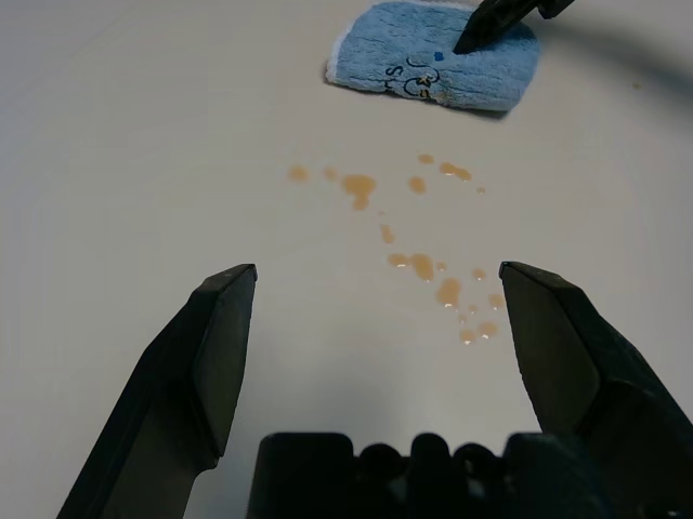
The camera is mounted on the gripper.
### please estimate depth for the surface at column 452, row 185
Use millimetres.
around 320 millimetres

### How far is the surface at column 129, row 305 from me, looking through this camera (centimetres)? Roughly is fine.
around 25 centimetres

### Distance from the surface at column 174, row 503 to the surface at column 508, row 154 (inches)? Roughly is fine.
around 13 inches

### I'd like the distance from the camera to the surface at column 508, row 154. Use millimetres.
around 342 millimetres

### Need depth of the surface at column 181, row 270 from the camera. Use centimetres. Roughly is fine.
around 27 centimetres

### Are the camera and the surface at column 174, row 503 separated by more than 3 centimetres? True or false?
true

